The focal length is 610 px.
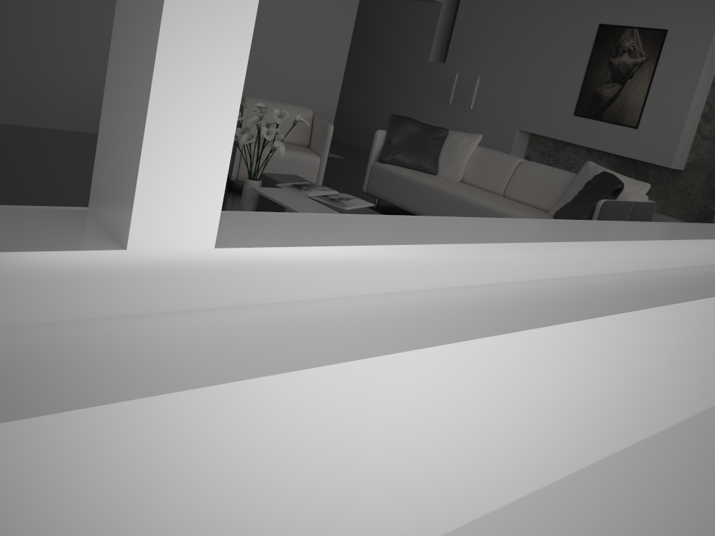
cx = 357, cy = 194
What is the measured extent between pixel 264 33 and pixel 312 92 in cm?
95

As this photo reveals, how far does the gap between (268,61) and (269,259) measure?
660cm

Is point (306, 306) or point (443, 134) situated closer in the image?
point (306, 306)

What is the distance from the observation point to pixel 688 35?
19.4 feet

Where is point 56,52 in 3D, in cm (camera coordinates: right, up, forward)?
(-273, 129, 559)

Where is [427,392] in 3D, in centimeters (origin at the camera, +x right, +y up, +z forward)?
(16, -45, 138)

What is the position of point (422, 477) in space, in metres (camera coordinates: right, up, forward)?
(0.16, -0.68, 1.47)

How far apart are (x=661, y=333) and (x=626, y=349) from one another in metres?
0.24

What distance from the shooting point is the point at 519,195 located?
5.08 metres

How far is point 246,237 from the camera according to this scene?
61 centimetres

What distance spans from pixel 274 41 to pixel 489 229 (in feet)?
20.9

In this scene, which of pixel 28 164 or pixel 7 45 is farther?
pixel 7 45

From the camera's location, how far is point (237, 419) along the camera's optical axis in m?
1.06

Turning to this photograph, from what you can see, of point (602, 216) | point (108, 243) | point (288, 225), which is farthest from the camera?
point (602, 216)

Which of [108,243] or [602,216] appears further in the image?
[602,216]

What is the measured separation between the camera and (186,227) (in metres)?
0.54

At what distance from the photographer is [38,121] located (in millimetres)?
5659

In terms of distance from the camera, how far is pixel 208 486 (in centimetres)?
106

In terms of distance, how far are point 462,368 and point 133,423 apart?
78 centimetres

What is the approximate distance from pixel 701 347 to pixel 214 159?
2.53 m

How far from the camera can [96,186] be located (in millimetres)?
574

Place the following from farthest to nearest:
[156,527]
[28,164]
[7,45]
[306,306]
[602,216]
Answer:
[7,45] → [28,164] → [602,216] → [156,527] → [306,306]

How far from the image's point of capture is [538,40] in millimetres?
7166
